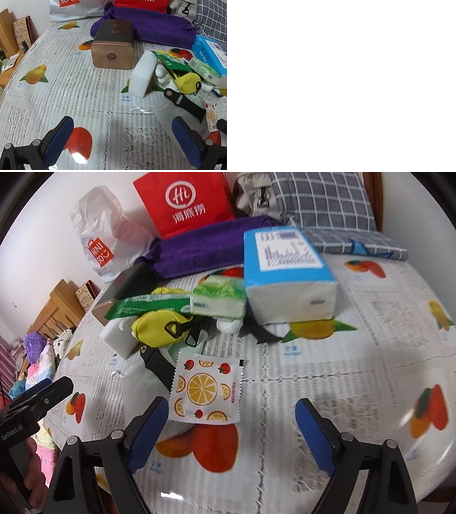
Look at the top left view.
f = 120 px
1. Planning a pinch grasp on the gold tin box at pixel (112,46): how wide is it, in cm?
about 8cm
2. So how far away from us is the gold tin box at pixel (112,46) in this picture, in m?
about 0.21m
